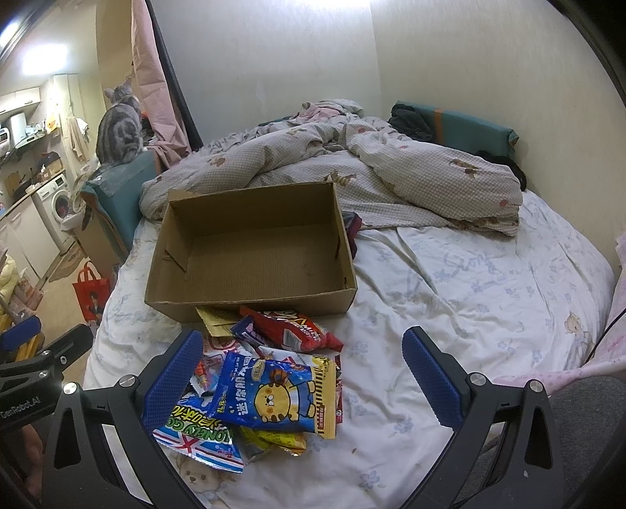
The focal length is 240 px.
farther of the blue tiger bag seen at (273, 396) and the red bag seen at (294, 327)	the red bag
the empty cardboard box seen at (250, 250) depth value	41.9 centimetres
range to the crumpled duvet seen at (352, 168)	59.9 centimetres
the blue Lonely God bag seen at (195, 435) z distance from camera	16.9 centimetres
